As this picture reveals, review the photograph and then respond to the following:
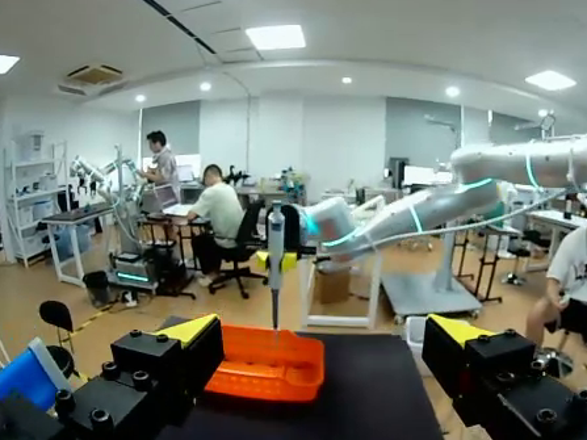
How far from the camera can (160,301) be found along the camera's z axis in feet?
7.535

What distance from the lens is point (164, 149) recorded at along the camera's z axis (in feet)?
8.767

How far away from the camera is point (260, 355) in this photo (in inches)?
23.69

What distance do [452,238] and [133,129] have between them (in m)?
6.603

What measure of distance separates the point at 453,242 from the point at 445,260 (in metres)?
0.181

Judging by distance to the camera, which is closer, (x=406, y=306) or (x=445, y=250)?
(x=406, y=306)

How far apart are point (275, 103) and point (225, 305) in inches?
156.21

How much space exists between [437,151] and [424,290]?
3756mm

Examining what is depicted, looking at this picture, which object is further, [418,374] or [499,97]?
[499,97]

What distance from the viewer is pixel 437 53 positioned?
2.628 meters

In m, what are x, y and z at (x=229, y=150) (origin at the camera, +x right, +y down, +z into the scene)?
(-1.299, -1.377, 5.358)

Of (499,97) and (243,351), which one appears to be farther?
(499,97)

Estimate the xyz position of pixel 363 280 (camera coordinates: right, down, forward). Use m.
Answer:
(0.711, 0.628, 2.772)

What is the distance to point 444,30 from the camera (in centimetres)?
203.4

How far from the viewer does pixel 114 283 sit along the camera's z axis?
7.850 ft

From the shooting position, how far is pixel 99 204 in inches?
113.21

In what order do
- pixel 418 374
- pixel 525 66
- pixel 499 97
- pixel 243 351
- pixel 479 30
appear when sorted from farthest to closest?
pixel 499 97 → pixel 525 66 → pixel 479 30 → pixel 243 351 → pixel 418 374

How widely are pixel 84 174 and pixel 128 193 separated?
0.602 meters

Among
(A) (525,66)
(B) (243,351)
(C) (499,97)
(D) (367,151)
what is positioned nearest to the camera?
(B) (243,351)

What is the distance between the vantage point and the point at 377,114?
4.932m

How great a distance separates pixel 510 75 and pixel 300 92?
369.0 cm

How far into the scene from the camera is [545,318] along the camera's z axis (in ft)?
3.175

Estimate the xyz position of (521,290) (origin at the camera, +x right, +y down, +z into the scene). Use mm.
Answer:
(2416, 784, 2173)
